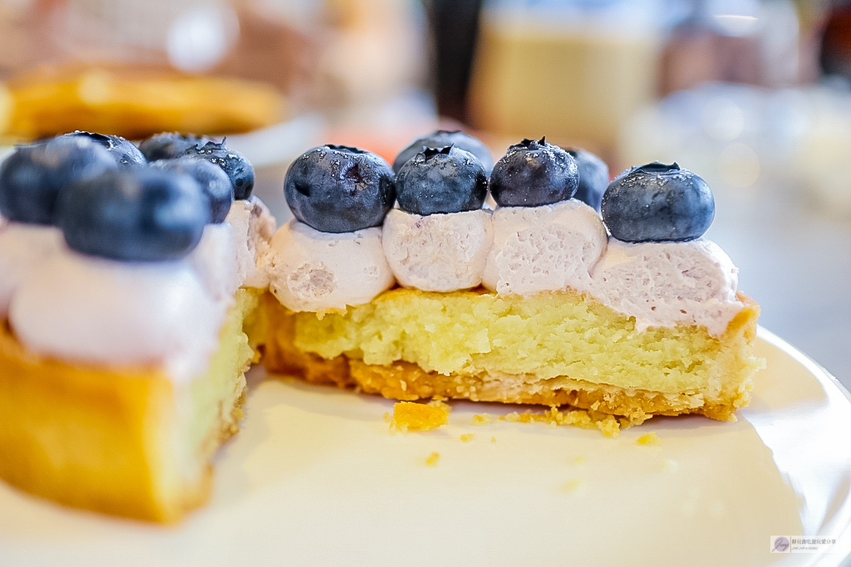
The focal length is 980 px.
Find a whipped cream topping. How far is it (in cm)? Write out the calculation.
Location: (118, 314)
Edges: (12, 300), (218, 327)
Apparent size = √((218 - 12)² + (327 - 300)²) = 208 px
Actual size ≈ 2.4 cm
Depth = focal length · actual size / apparent size = 980 · 2.4 / 208 = 11.3 cm
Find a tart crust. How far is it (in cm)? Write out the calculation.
Location: (521, 385)
Edges: (266, 364), (749, 385)
Apparent size = √((749 - 266)² + (385 - 364)²) = 483 px
Actual size ≈ 7.0 cm
Depth = focal length · actual size / apparent size = 980 · 7.0 / 483 = 14.2 cm
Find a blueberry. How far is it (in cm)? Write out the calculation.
Location: (135, 215)
Edges: (56, 217), (208, 213)
Apparent size = √((208 - 56)² + (217 - 213)²) = 152 px
Actual size ≈ 1.7 cm
Depth = focal length · actual size / apparent size = 980 · 1.7 / 152 = 11.0 cm
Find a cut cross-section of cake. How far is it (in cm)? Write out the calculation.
Location: (528, 295)
Edges: (273, 288), (756, 305)
Apparent size = √((756 - 273)² + (305 - 288)²) = 483 px
Actual size ≈ 6.8 cm
Depth = focal length · actual size / apparent size = 980 · 6.8 / 483 = 13.8 cm
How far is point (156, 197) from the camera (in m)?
0.11
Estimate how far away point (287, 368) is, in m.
0.15
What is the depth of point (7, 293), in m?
0.12
